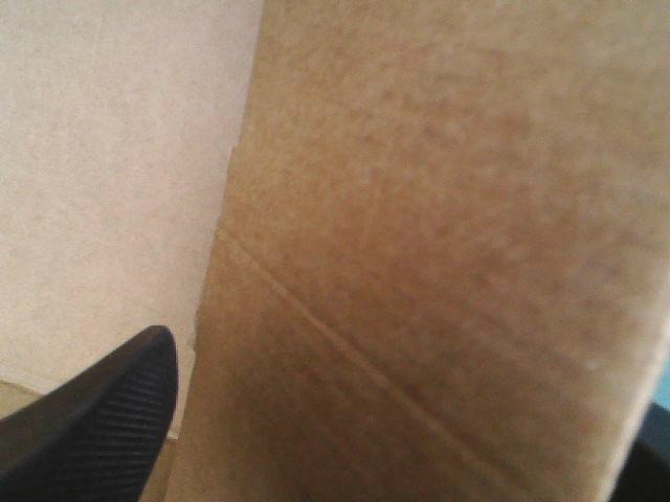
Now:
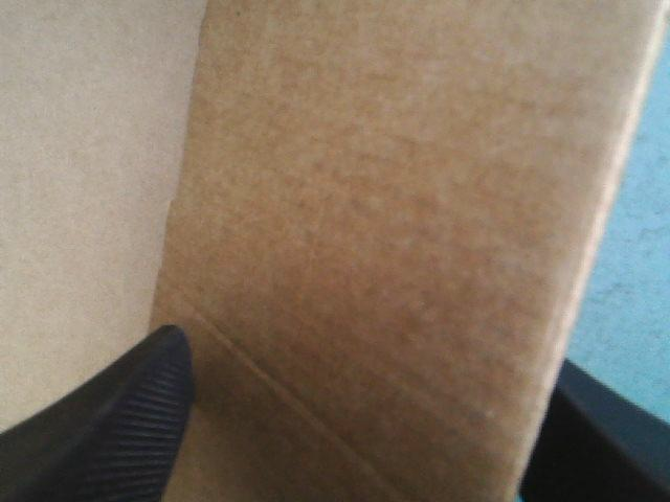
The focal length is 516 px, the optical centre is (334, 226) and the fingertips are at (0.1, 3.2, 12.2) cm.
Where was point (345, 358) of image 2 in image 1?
[412, 305]
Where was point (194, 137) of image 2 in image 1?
[258, 78]
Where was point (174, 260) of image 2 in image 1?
[233, 208]
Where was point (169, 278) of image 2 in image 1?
[227, 227]
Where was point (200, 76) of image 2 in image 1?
[268, 13]
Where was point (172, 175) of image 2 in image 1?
[235, 119]
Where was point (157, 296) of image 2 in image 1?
[215, 247]
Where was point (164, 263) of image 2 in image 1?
[223, 211]
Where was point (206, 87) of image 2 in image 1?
[274, 23]
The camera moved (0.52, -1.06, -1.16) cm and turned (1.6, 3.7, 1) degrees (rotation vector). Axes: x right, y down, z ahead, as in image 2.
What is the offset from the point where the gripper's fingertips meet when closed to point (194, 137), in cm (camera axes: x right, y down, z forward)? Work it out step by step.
Match in image 1: (258, 78)
Lens distortion: small
With the camera's turn undone = (258, 78) rotated by (-1.6, -3.7, -1) degrees = (222, 93)
Shift in y = 93 - 137 = -44 px
Pixels from centre = 93 - 226 = -133 px
Depth = (focal length * move down - pixels from centre * move ahead) / shift = (516 * (-1.06) - (-133) * (-1.16)) / (-44) = (-546.96 - 154.28) / (-44) = -701.24 / (-44) = 15.9 cm
Right of the camera = (x - centre x) * depth / focal length = (194 - 334) * 15.9 / 516 = -4.3 cm
Down from the camera = (y - centre y) * depth / focal length = (137 - 226) * 15.9 / 516 = -2.7 cm
From the fingertips = (right, down, depth) - fingertips = (-4.3, -2.7, 15.9) - (0.1, 3.2, 12.2) = (-4.4, -5.9, 3.7) cm
Is that point where the fingertips would close? no
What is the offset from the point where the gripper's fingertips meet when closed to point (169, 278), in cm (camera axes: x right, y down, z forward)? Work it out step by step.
Match in image 1: (227, 227)
Lens distortion: small
With the camera's turn undone = (227, 227) rotated by (-1.6, -3.7, -1) degrees = (192, 244)
Shift in y = 244 - 278 = -34 px
Pixels from centre = 244 - 226 = 18 px
Depth = (focal length * move down - pixels from centre * move ahead) / shift = (516 * (-1.06) - 18 * (-1.16)) / (-34) = (-546.96 - (-20.88)) / (-34) = -526.08 / (-34) = 15.5 cm
Right of the camera = (x - centre x) * depth / focal length = (169 - 334) * 15.5 / 516 = -5.0 cm
Down from the camera = (y - centre y) * depth / focal length = (278 - 226) * 15.5 / 516 = 1.6 cm
From the fingertips = (right, down, depth) - fingertips = (-5.0, 1.6, 15.5) - (0.1, 3.2, 12.2) = (-5.1, -1.6, 3.3) cm
Is that point where the fingertips would close? no
